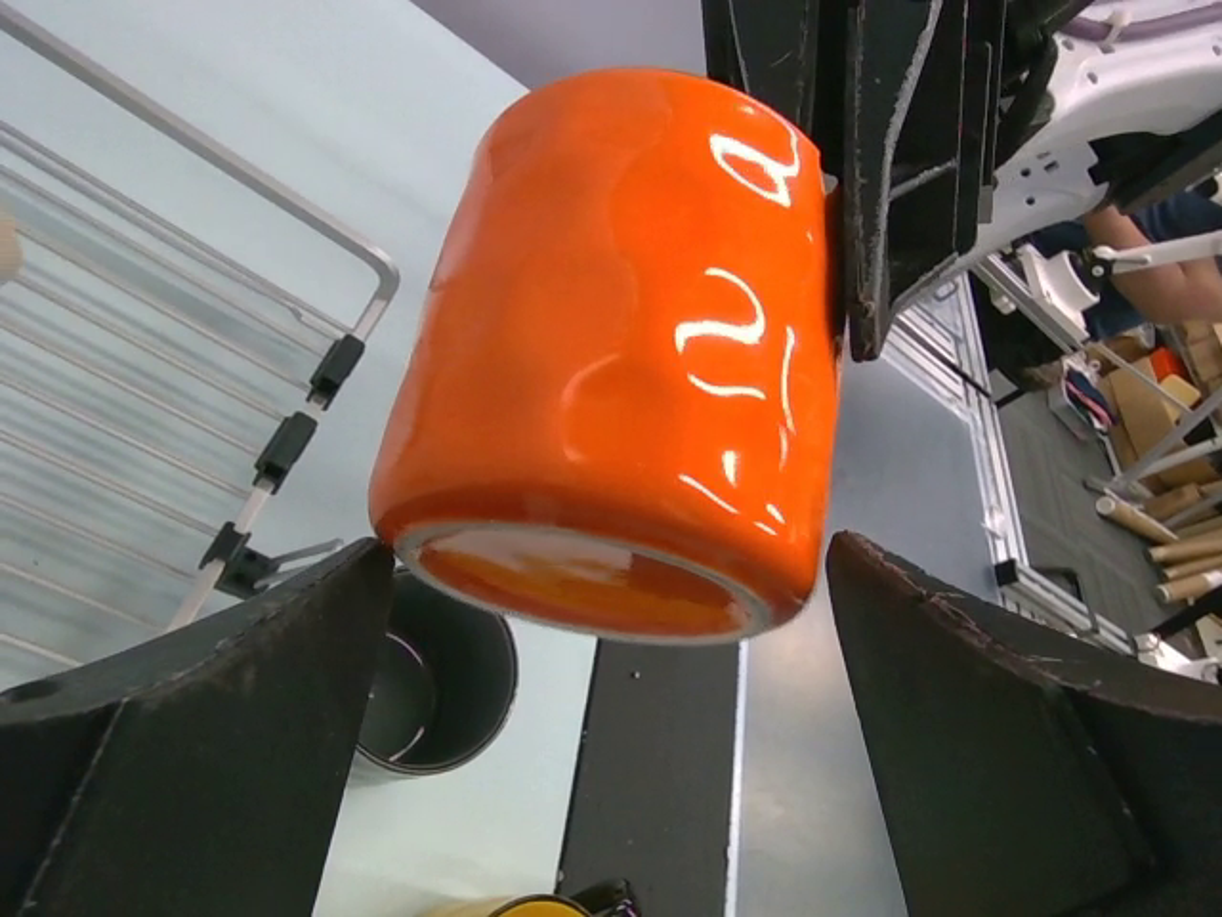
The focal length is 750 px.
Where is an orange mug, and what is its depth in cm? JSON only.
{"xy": [604, 459], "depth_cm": 10.6}
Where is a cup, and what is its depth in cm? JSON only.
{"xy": [443, 688], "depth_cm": 39.1}
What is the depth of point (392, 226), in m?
0.532
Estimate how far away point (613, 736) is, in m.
0.464
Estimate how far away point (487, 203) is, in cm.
13.4
